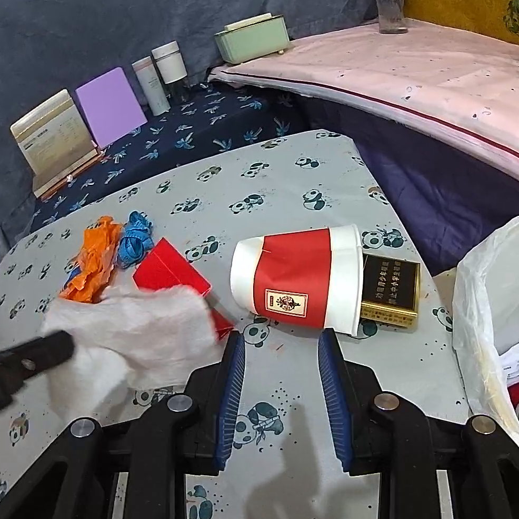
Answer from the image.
Would it be false to say the black-and-gold cigarette pack is to the right of the crushed red-and-white paper cup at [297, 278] from the camera's view? No.
To widen the gap between the crushed red-and-white paper cup and the black-and-gold cigarette pack by nudging only the black-and-gold cigarette pack, which side of the black-and-gold cigarette pack do you touch, left or right, in the camera's view? Left.
